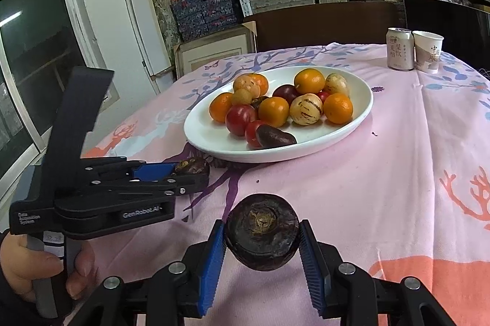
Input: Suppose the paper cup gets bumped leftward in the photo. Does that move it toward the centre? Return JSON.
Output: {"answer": "yes"}
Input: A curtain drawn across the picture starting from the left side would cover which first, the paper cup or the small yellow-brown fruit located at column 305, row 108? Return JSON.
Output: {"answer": "the small yellow-brown fruit"}
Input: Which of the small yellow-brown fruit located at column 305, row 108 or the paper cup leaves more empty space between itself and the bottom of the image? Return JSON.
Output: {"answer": "the paper cup"}
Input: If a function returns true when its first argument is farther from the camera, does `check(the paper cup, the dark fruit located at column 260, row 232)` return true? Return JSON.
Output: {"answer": "yes"}
